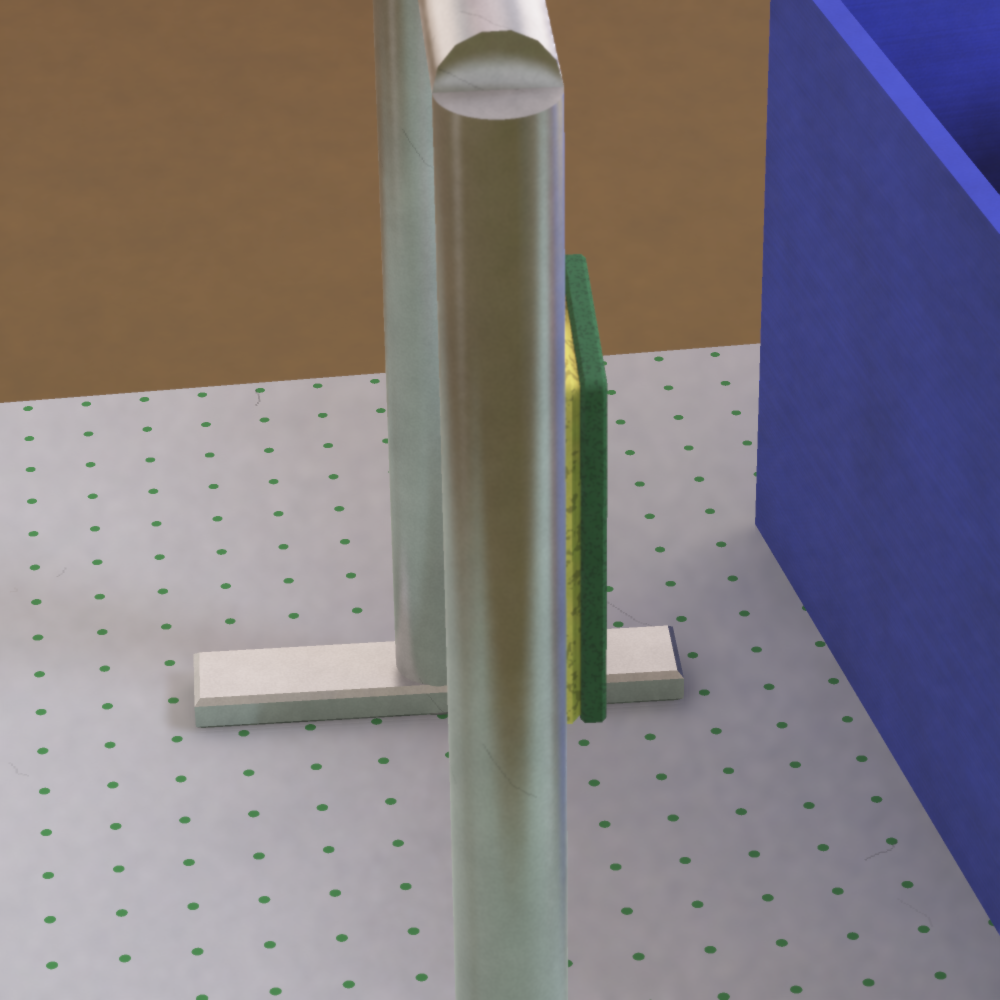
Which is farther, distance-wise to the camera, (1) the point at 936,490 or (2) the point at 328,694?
(2) the point at 328,694

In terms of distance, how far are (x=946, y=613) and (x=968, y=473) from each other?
0.186ft

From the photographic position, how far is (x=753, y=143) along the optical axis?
3286 mm

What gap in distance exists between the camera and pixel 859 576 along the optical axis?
1.17 metres

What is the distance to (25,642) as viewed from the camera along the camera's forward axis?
122.7 cm

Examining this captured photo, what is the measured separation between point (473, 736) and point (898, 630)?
0.35 metres

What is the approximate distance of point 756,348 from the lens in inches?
54.61

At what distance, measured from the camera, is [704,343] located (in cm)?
298.2

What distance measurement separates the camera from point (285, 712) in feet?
3.87

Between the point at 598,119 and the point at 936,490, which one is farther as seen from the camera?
the point at 598,119

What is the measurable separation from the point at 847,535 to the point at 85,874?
0.883 ft

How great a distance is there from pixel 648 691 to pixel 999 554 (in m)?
0.18

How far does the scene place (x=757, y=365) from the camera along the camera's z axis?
1.38 metres

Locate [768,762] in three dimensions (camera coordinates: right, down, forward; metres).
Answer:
(0.086, 0.084, 1.164)

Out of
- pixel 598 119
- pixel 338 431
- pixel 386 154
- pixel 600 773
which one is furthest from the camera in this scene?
pixel 598 119

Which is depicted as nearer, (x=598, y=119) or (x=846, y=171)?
(x=846, y=171)

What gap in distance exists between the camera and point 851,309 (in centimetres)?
113.9

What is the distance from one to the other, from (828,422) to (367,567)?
18.1 cm

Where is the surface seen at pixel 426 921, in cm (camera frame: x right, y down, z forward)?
(-2.2, 12.8, 109.9)

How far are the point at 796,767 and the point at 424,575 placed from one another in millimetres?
134

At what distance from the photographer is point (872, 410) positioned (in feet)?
3.72

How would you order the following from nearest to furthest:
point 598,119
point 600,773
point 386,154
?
point 386,154
point 600,773
point 598,119

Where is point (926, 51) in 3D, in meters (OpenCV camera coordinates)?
(0.140, -0.147, 1.189)
